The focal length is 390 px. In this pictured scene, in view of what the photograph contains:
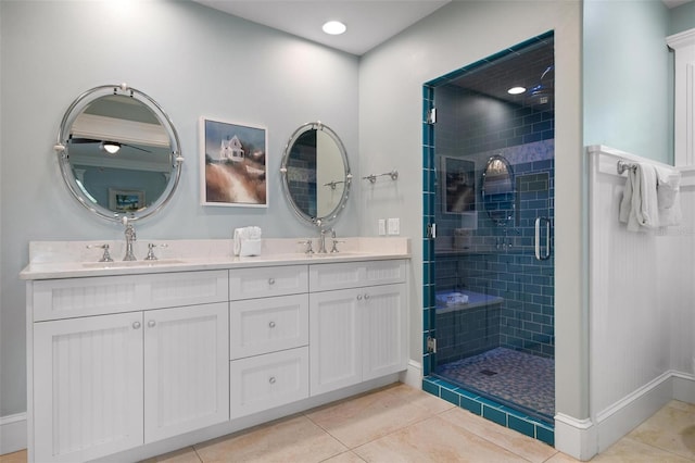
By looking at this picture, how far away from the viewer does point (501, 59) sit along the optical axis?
2.29 m

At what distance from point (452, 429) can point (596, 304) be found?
100 centimetres

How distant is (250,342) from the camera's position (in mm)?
2029

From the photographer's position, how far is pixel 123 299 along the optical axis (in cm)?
169

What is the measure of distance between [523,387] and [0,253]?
9.79 feet

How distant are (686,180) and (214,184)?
9.90 ft

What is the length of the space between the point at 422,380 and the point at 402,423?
498 millimetres

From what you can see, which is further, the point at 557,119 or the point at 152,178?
the point at 152,178

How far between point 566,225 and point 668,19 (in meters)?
1.84

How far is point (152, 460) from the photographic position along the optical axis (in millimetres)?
1838

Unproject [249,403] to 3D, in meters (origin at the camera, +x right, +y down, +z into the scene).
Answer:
(-0.51, 0.90, 2.02)

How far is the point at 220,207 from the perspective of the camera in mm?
2518

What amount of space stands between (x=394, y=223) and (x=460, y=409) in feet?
4.24

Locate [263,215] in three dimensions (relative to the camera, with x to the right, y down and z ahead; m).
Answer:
(-0.59, -0.11, 2.70)

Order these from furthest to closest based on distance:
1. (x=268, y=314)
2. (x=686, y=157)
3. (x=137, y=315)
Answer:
(x=686, y=157) → (x=268, y=314) → (x=137, y=315)

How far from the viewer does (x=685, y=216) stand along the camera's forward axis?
2.49 m

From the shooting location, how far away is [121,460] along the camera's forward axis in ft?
5.85

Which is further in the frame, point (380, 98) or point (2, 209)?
point (380, 98)

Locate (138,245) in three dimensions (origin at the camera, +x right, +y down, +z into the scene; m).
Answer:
(-1.20, 0.08, 2.22)

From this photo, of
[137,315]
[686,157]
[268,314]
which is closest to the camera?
[137,315]

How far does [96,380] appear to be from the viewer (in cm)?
163

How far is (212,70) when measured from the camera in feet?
8.20

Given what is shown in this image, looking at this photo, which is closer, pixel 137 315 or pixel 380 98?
pixel 137 315
